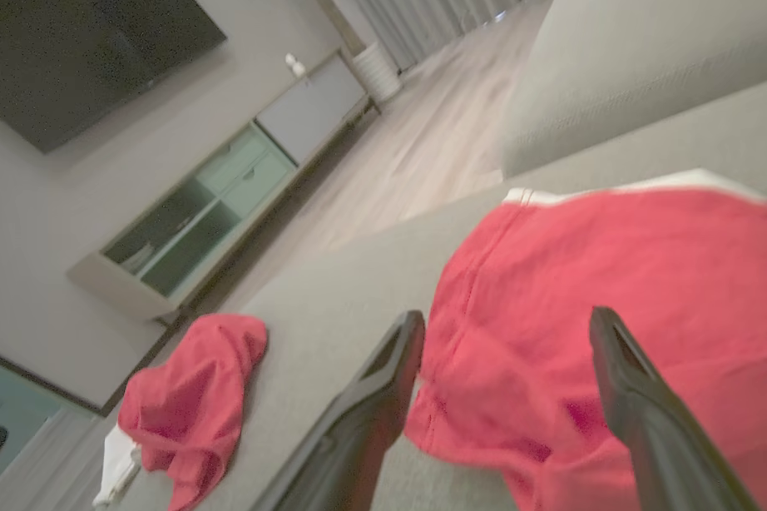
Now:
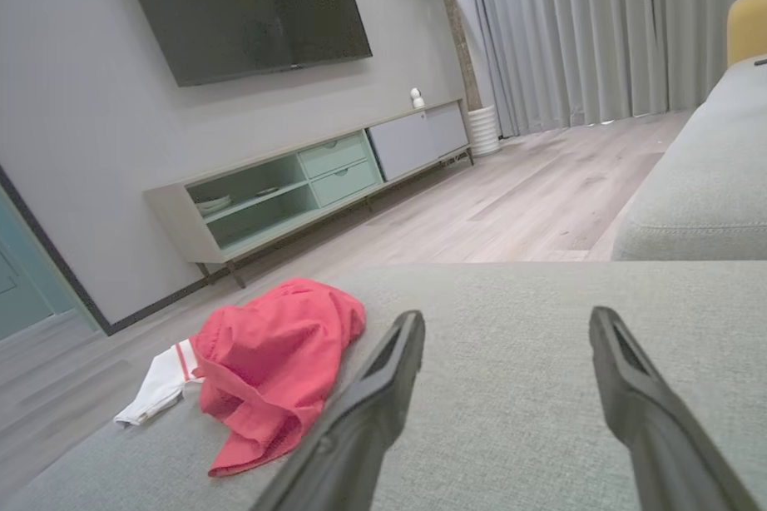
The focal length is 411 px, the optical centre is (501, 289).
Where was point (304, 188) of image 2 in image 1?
[219, 206]
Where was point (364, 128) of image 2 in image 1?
[252, 120]
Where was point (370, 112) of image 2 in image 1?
[252, 100]
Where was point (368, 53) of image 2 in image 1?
[221, 38]
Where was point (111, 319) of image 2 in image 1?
[99, 403]
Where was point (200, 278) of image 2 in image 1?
[163, 331]
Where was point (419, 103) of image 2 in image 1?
[299, 69]
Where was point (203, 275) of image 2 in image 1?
[164, 327]
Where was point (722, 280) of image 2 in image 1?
[552, 184]
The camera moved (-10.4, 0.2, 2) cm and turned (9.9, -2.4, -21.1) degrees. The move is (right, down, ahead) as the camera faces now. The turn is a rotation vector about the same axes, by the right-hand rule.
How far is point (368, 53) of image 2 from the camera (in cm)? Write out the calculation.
Same point in image 1: (221, 38)
Lens distortion: too large to triangulate
Depth by eye: about 261.4 cm
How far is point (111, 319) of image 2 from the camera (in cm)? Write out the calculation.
Same point in image 1: (99, 403)
Lens distortion: too large to triangulate
Depth by eye: about 172.3 cm
